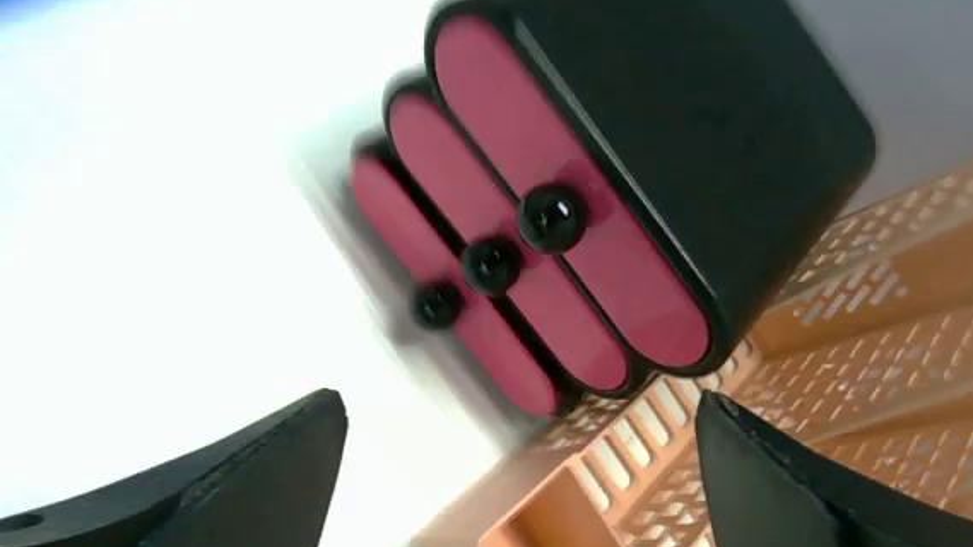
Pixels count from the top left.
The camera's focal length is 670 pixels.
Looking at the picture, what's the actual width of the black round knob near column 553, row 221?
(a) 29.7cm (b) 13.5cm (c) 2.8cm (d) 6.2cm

(c)

